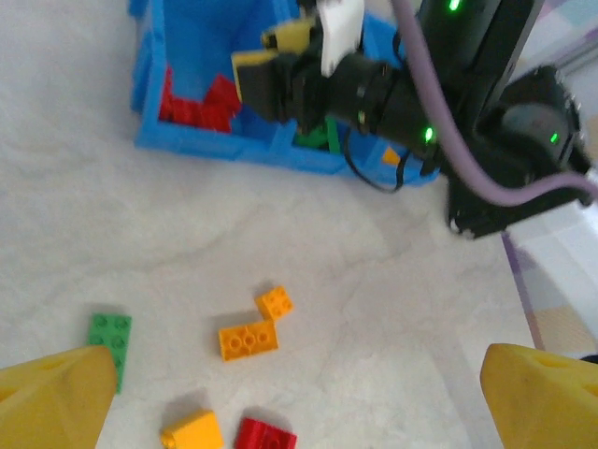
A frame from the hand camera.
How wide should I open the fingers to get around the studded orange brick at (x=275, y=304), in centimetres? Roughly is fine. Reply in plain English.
The physical width of the studded orange brick at (x=275, y=304) comes out to 4 centimetres.

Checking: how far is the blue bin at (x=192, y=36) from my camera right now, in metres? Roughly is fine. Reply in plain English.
The camera is separated from the blue bin at (x=192, y=36) by 0.49 metres.

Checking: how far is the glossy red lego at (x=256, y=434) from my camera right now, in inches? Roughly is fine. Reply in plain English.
The camera sees the glossy red lego at (x=256, y=434) at a depth of 14 inches.

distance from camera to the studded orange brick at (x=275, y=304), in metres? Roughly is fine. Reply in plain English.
The depth of the studded orange brick at (x=275, y=304) is 0.41 metres.

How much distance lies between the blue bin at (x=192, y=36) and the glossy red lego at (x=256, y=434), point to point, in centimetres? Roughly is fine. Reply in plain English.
The vector from the blue bin at (x=192, y=36) to the glossy red lego at (x=256, y=434) has a length of 48 centimetres.

